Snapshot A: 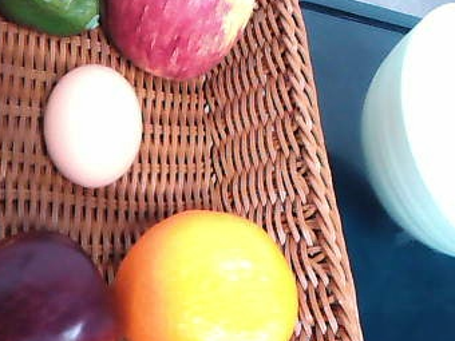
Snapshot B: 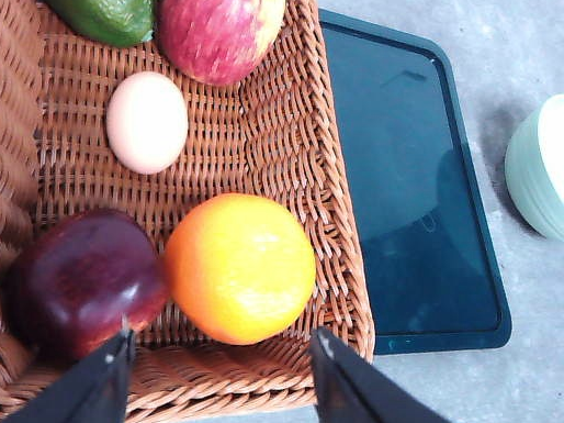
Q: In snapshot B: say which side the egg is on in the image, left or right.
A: Left
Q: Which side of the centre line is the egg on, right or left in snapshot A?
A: Left
